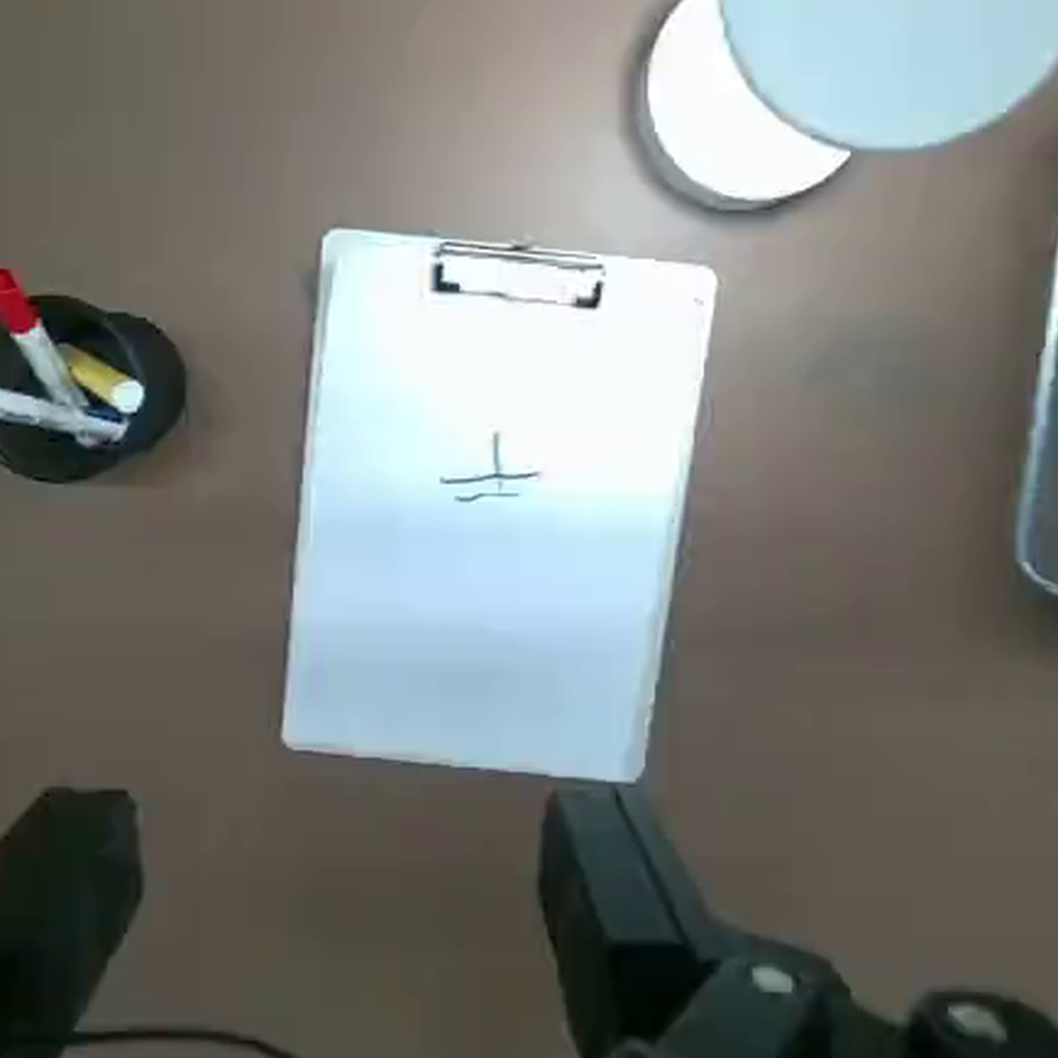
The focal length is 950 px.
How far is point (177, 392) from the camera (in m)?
0.520
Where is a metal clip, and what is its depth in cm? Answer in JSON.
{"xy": [521, 274], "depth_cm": 52.6}
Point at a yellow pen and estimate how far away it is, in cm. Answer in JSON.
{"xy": [101, 379], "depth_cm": 46.3}
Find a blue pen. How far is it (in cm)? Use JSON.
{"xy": [23, 411], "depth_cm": 46.1}
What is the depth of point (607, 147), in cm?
52.1
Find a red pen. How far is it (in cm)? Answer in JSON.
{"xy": [18, 328], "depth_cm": 43.9}
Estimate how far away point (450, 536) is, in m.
0.555
